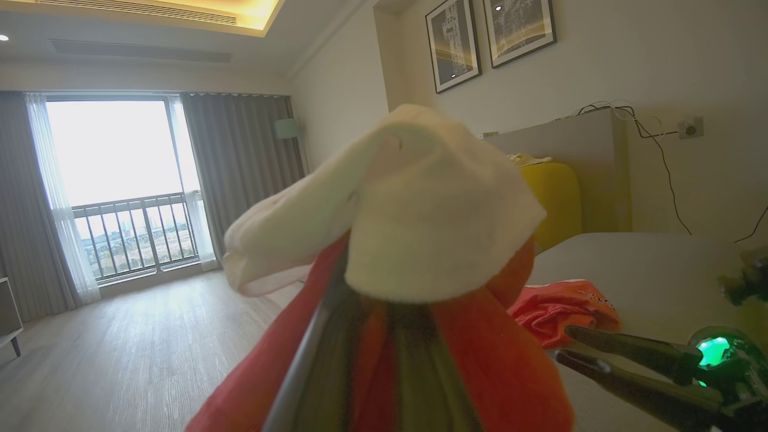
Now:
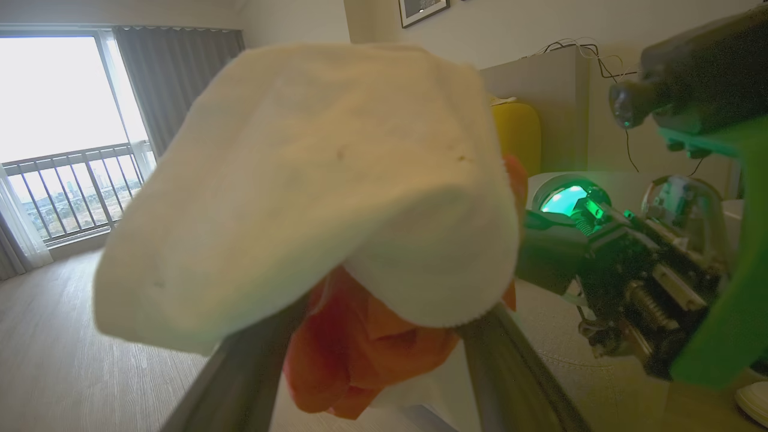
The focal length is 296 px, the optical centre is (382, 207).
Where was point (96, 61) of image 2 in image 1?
[163, 122]
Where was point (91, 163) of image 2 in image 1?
[148, 209]
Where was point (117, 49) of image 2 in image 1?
[183, 112]
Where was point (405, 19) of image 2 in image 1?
[439, 85]
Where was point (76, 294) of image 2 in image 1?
[119, 334]
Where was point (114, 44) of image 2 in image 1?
[180, 108]
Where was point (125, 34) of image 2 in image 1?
[191, 99]
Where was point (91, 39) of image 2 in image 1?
[161, 103]
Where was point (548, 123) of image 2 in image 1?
[586, 183]
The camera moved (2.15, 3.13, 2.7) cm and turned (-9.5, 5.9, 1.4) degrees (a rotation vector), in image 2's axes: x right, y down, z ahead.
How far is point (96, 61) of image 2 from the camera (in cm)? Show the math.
Same point in image 1: (163, 122)
Lens distortion: too large to triangulate
Depth by eye ≈ 253.3 cm
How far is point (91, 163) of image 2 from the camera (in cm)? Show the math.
Same point in image 1: (148, 209)
Lens distortion: too large to triangulate
Depth by eye ≈ 262.3 cm
